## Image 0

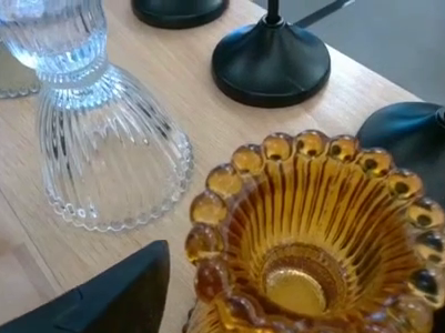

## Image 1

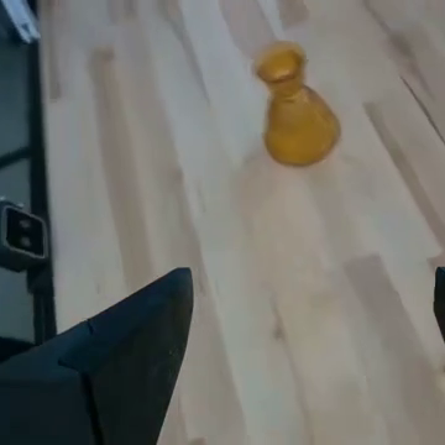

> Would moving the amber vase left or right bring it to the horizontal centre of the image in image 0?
left
